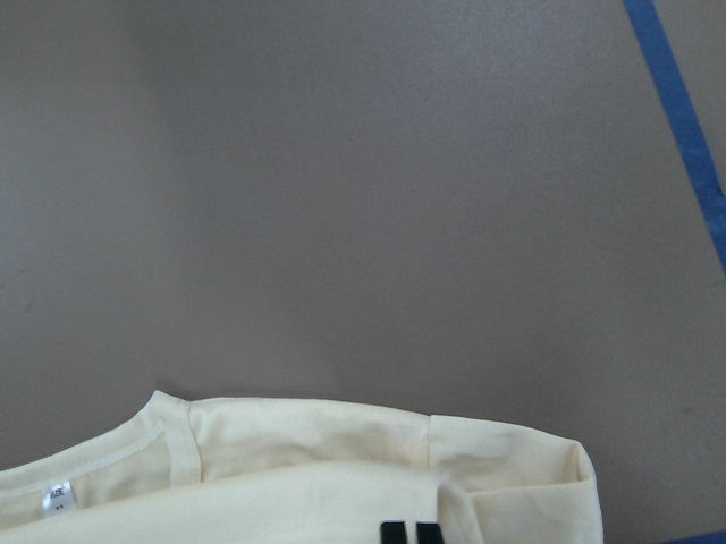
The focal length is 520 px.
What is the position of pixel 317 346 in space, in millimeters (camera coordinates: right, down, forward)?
(-22, 35, 241)

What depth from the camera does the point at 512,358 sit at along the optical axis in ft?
0.725

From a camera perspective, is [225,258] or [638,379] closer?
[638,379]

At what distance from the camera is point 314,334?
0.242m

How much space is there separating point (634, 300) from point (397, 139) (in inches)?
4.73

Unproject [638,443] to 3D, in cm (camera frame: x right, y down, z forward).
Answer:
(11.0, 7.0, 21.1)

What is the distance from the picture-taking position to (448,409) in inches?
8.94

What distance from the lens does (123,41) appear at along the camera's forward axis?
27.1 cm

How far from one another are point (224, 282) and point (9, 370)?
14.0 cm

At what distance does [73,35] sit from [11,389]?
194mm

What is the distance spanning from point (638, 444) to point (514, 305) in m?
0.073

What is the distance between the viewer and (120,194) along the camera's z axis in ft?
0.887

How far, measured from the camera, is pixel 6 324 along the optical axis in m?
0.287

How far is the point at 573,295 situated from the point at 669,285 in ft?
0.120

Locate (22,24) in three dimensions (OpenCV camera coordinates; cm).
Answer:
(-18.8, -13.5, 28.6)

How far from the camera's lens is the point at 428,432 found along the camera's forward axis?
0.223 metres

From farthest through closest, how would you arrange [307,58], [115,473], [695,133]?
[115,473]
[307,58]
[695,133]

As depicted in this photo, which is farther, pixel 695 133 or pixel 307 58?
pixel 307 58

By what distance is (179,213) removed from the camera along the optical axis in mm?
261

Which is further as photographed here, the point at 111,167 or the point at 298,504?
the point at 111,167

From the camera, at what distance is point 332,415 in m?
0.236

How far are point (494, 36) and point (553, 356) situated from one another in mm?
138

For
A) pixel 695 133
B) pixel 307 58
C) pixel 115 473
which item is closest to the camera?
pixel 695 133
